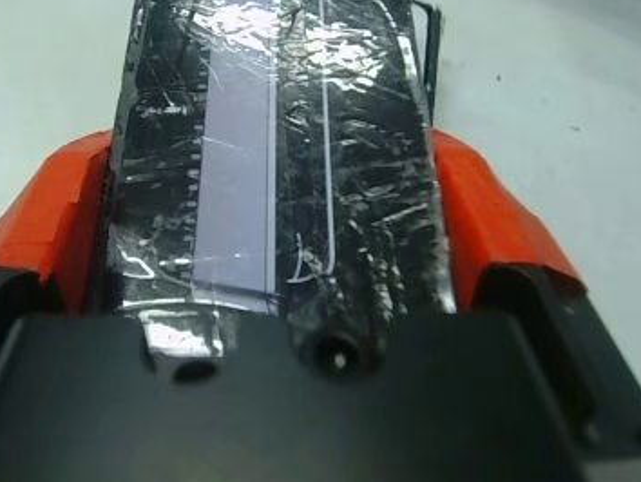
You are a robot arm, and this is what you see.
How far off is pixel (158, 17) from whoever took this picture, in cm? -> 11.7
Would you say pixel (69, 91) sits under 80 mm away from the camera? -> no
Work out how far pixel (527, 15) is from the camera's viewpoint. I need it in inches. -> 9.6
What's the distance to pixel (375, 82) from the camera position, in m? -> 0.110
